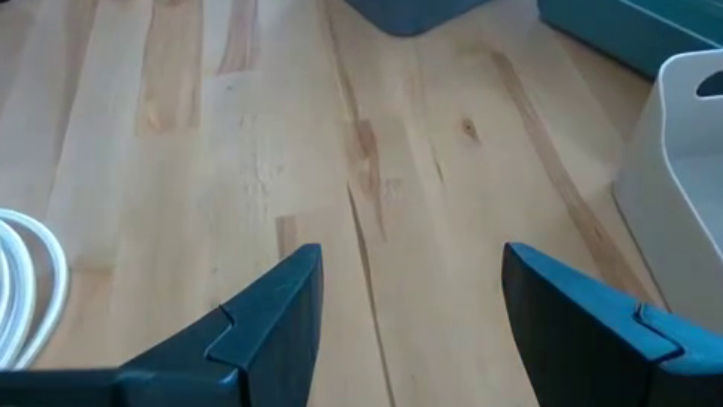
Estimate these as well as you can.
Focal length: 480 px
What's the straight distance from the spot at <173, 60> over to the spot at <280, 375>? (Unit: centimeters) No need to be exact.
34 cm
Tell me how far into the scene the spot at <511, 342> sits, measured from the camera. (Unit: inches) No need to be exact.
9 in
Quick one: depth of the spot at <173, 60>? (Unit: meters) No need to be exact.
0.36 m
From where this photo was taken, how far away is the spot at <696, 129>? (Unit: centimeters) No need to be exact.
26 cm
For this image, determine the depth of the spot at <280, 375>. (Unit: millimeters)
75 mm
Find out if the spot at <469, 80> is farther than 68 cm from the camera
No
